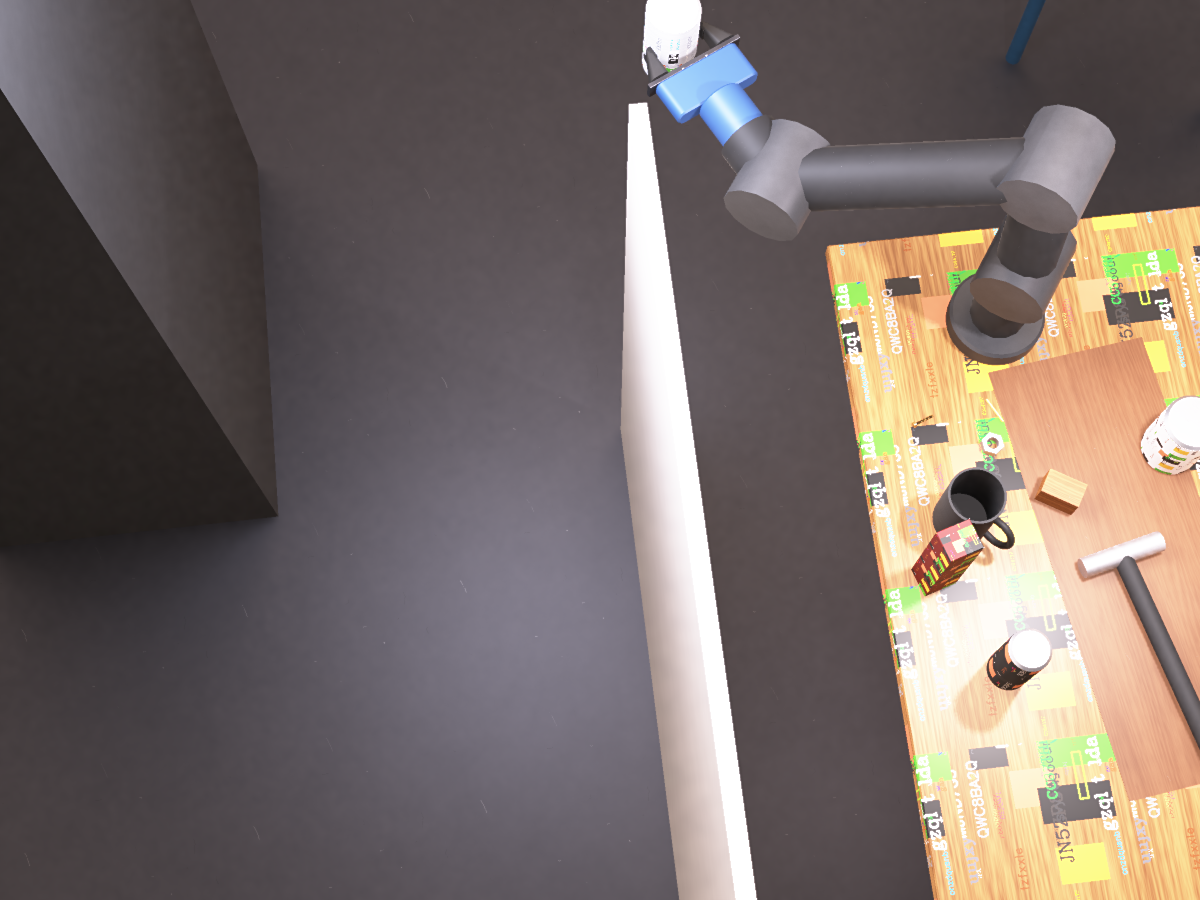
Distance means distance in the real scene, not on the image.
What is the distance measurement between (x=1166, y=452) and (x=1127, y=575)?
16.5 cm

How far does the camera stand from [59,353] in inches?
88.56

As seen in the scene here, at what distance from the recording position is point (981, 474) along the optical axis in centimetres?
220.4

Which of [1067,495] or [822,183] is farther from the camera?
[1067,495]

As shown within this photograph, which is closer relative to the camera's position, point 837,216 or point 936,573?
point 936,573

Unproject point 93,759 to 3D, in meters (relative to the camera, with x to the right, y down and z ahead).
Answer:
(-0.842, 0.515, 2.910)

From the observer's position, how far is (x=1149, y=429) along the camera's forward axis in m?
2.281

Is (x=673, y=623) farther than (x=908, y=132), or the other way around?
(x=908, y=132)

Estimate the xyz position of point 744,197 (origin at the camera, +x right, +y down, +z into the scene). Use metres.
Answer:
(0.168, -0.294, 2.035)

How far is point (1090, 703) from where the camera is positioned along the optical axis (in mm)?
2208

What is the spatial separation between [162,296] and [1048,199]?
43.97 inches

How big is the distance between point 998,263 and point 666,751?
98.5 cm

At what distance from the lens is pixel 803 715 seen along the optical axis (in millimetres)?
2930

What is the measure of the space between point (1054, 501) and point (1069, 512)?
0.094 feet

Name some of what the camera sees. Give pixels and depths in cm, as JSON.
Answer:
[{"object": "nut", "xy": [996, 440], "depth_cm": 230.8}, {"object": "can", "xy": [1019, 659], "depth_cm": 209.0}]

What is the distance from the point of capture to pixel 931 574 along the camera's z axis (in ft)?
7.152

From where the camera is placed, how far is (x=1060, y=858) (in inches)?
84.62

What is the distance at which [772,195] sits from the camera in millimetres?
2012
